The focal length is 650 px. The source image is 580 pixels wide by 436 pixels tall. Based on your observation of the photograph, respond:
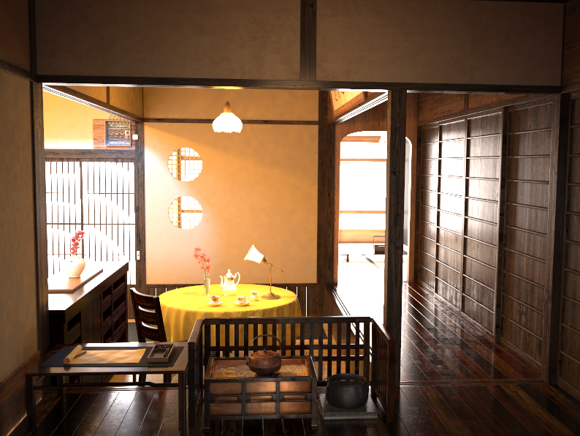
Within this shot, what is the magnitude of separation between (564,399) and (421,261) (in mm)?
4121

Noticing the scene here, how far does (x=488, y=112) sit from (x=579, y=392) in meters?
2.59

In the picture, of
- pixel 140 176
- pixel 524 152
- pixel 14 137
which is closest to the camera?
pixel 14 137

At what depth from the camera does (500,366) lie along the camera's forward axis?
484 cm

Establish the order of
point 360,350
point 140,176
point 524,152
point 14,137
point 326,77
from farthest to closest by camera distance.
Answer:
point 140,176, point 360,350, point 524,152, point 326,77, point 14,137

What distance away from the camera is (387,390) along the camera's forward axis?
3.78m

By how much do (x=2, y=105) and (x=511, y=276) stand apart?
13.0 feet

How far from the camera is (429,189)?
25.7 feet

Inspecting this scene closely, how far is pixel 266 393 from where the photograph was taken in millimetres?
3694

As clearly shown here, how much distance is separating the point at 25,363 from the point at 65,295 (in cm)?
94

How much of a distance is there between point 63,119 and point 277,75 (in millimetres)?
4597

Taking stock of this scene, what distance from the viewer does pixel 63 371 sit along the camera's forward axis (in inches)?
145

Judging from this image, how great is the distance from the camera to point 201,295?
6227 mm

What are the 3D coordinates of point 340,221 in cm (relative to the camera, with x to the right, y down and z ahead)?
(131, 9, 1668)

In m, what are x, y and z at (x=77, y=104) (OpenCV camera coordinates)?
(-2.56, -1.36, 7.94)

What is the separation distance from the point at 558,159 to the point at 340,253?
602 centimetres

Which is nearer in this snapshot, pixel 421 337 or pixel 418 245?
pixel 421 337

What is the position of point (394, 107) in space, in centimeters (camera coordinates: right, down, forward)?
(69, -73, 425)

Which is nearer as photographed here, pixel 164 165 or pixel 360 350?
pixel 360 350

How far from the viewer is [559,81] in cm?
430

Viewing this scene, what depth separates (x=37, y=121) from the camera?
4131 mm

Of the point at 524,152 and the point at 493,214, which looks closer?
the point at 524,152

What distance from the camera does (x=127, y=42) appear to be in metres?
4.13
